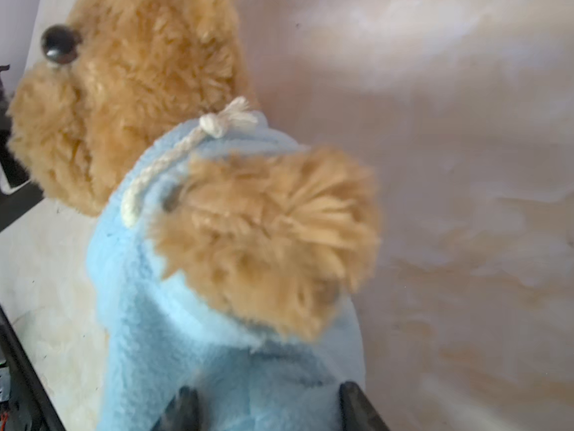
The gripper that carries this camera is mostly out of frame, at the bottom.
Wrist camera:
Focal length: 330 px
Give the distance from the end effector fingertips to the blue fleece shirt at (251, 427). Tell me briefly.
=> Around 0.016 metres to the blue fleece shirt.
